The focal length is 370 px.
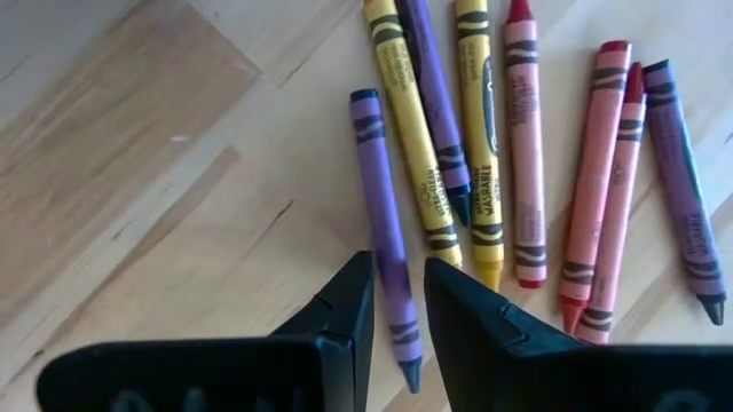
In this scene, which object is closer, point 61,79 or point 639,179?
point 61,79

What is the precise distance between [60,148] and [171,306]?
0.052m

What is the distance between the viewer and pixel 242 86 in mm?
104

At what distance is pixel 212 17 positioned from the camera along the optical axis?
0.101 meters

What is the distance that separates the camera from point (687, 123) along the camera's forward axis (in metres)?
0.124

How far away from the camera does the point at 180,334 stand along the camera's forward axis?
10.7 centimetres

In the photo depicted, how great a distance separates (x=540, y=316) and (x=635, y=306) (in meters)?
0.036

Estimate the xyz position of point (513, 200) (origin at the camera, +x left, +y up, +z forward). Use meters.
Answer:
(-0.045, 0.002, 0.118)

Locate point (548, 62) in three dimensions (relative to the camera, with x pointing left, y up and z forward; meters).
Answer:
(-0.055, 0.045, 0.116)

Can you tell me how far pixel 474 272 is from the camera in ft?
0.380

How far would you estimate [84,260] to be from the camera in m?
0.102

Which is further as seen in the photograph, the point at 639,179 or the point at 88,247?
the point at 639,179

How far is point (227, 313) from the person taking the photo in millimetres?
109

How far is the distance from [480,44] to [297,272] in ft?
0.280

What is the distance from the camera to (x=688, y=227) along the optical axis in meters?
0.123

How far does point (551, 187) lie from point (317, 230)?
0.076 m

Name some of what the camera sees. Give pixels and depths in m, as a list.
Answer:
- purple crayon (384,246): 0.109 m
